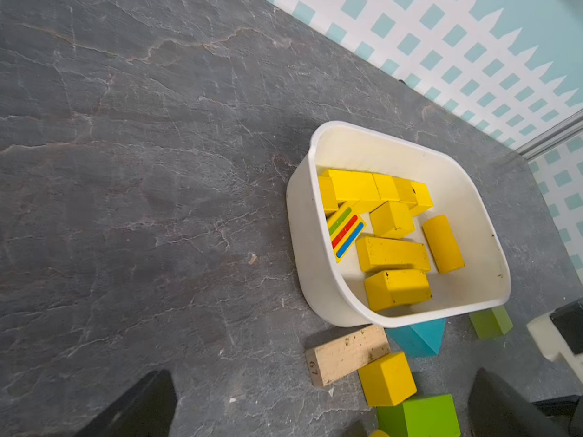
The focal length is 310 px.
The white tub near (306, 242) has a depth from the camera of 0.237 m.
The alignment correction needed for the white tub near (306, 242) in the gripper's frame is 0.009 m left and 0.037 m down.
